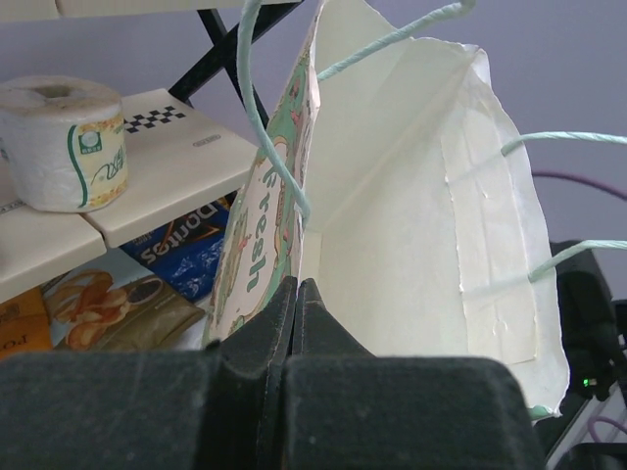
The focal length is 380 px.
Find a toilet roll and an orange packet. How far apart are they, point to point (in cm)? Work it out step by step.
Toilet roll: pixel (62, 122), depth ~ 31.1 cm
Orange packet: pixel (24, 330), depth ~ 44.3 cm
Offset across the image ~ 24.1 cm
Depth offset = 44.3 - 31.1 = 13.2 cm
Straight-line distance = sqrt(offset across the image**2 + depth offset**2) = sqrt(24.1**2 + 13.2**2) = 27.5 cm
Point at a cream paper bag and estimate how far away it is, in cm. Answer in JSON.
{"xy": [425, 237], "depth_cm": 24.8}
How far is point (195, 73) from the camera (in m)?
0.53
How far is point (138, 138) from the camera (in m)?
0.49
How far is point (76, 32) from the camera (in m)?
0.52
